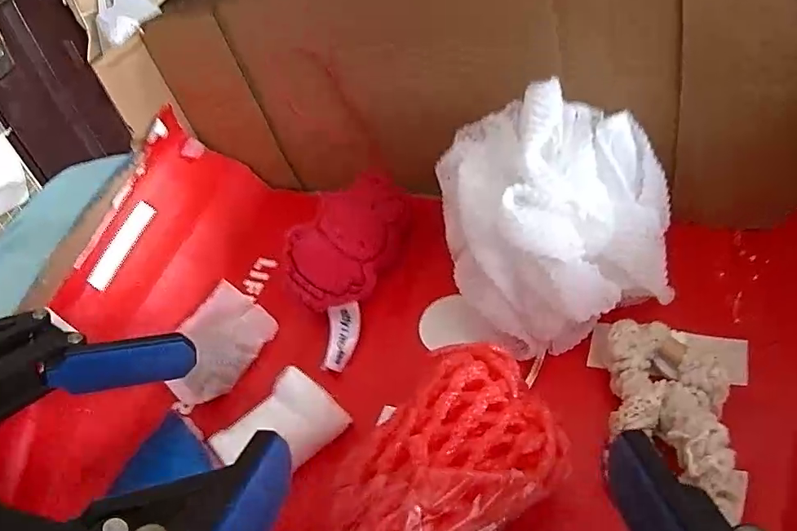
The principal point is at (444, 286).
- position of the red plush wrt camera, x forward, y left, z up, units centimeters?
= (21.2, 4.2, 2.6)
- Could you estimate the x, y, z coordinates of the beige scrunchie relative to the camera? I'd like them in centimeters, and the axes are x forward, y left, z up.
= (14.4, -7.2, -3.3)
